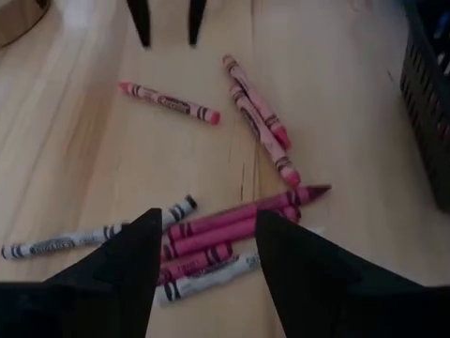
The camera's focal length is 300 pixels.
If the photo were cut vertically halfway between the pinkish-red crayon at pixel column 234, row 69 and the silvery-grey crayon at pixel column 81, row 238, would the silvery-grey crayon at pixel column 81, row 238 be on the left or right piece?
left

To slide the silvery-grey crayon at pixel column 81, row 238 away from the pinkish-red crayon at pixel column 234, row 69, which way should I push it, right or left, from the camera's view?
left

